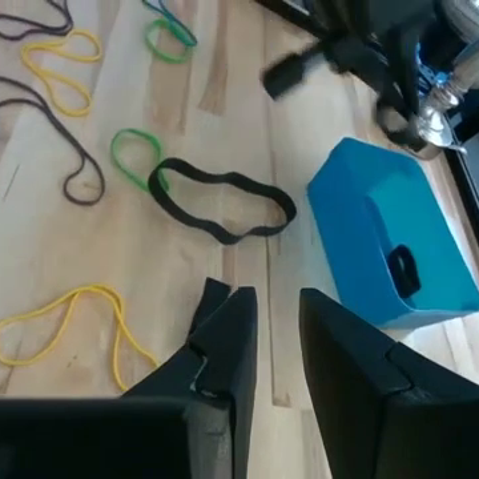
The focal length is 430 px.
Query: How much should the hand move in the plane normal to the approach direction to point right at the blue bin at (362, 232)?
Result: The gripper should go 9.3 cm right and 7.7 cm down.
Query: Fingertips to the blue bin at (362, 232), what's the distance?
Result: 29.5 cm away.
